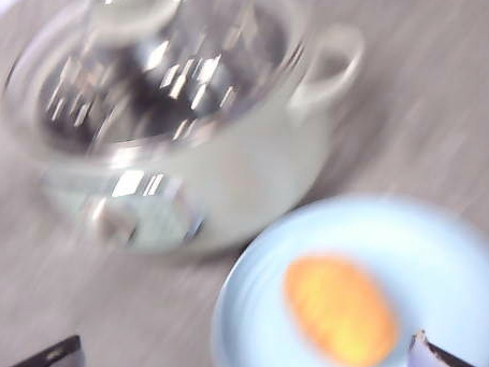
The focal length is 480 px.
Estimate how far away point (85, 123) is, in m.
0.41
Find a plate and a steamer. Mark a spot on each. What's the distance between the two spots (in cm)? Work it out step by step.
Plate: pixel (454, 267), depth ≈ 35.0 cm
Steamer: pixel (239, 181), depth ≈ 33.8 cm
Offset in the image plane ≈ 16.6 cm
Depth offset = 35.0 - 33.8 = 1.2 cm
Distance = √(offset in the image plane² + depth offset²) = √(16.6² + 1.2²) = 16.6 cm
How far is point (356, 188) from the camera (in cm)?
42.2
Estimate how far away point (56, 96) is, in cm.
39.8
